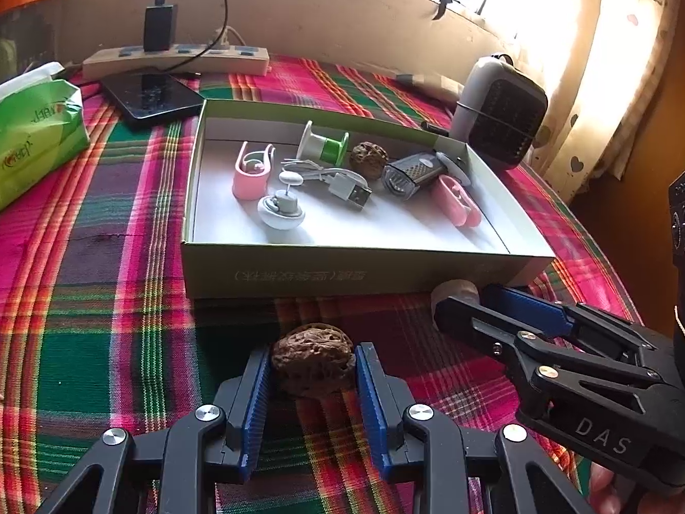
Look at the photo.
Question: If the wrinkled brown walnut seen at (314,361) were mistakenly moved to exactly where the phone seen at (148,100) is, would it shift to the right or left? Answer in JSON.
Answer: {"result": "left"}

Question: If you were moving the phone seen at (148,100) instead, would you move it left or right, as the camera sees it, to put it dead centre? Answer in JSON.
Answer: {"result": "right"}

